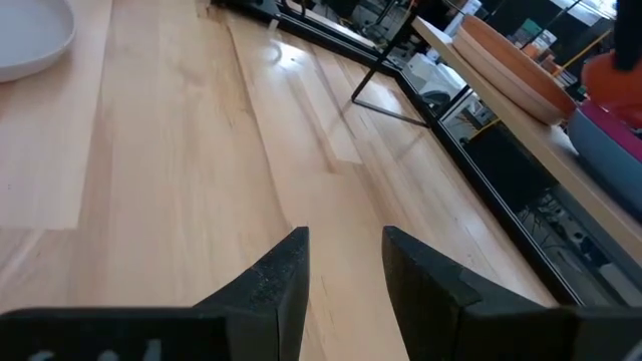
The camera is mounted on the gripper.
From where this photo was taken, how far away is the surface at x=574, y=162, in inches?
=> 11.9
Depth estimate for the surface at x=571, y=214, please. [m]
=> 2.532
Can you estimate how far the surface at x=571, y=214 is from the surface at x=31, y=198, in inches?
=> 125.4
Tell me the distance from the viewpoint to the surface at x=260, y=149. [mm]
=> 313
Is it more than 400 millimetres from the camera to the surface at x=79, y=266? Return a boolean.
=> false
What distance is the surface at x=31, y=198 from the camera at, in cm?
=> 17.8
